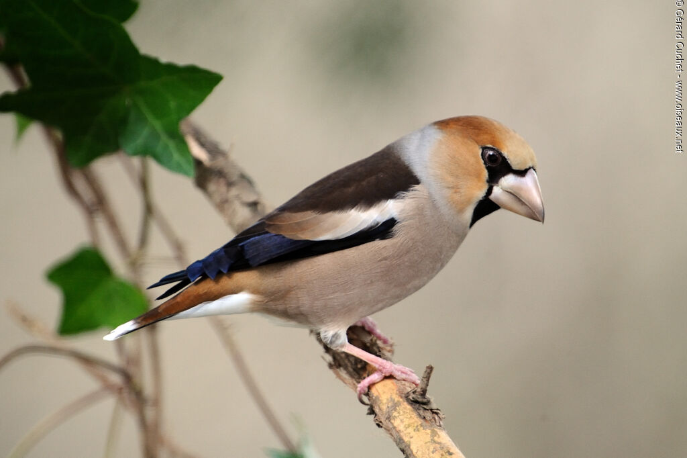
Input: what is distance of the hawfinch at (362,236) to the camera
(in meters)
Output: About 0.345 m.
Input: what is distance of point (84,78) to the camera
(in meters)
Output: About 0.345 m.
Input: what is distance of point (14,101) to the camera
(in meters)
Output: About 0.341 m.
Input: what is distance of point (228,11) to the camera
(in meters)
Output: About 0.501 m.
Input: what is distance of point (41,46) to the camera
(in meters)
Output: About 0.336 m.
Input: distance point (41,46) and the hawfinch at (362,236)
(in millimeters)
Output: Somewhere around 125 mm.
